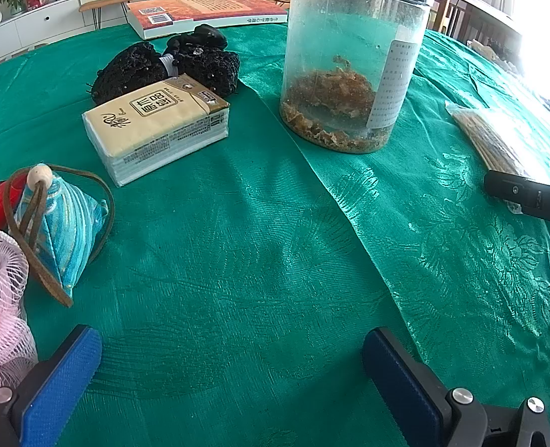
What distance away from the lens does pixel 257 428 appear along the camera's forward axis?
0.092 metres

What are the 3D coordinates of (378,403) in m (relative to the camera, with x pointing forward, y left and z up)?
(0.102, -0.043, -0.068)

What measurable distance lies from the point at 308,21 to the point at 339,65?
31mm

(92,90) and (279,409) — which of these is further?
(92,90)

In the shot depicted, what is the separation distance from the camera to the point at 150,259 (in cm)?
13.1

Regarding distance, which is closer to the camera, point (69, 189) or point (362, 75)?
point (69, 189)

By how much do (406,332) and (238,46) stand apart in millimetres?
318

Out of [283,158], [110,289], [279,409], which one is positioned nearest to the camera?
[279,409]

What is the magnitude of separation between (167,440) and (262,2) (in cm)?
53.1

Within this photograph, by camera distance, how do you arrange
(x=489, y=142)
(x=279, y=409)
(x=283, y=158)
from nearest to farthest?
(x=279, y=409)
(x=283, y=158)
(x=489, y=142)

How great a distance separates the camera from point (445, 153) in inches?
8.56

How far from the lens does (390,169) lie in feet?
0.630

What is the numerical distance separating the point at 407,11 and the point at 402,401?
0.176m

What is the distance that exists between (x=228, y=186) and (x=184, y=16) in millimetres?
315

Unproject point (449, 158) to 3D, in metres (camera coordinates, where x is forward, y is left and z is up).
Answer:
(0.214, -0.139, 0.052)

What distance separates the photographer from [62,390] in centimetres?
6.6

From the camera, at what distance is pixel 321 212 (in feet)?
0.520

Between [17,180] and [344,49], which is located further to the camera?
[344,49]

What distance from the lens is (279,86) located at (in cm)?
24.3

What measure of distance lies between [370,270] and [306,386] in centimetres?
6.2

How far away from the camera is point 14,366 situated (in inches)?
3.15

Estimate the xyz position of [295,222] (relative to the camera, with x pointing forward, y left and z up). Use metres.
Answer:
(0.153, -0.010, 0.001)

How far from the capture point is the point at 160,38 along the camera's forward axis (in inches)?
12.62
